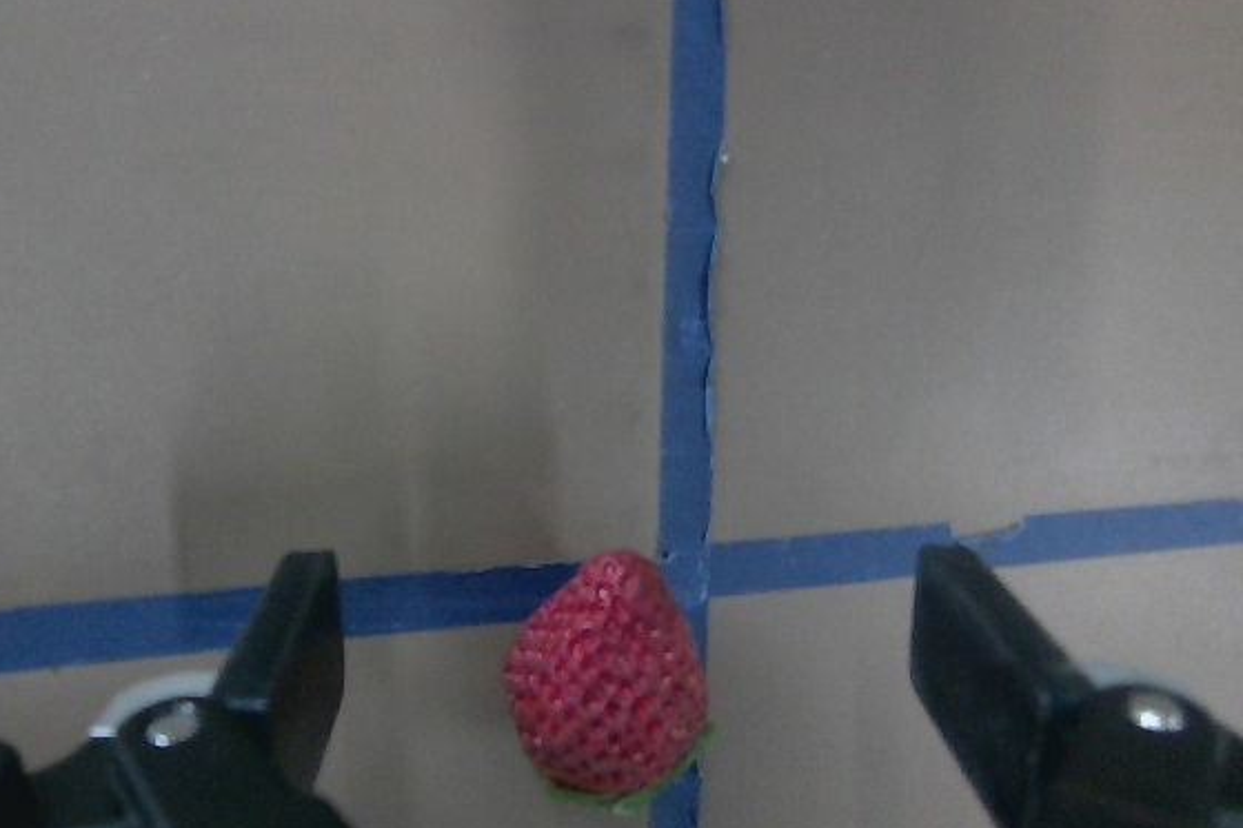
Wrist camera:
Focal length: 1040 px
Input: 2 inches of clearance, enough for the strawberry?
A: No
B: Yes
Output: B: Yes
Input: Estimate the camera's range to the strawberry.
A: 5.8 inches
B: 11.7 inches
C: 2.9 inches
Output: A: 5.8 inches
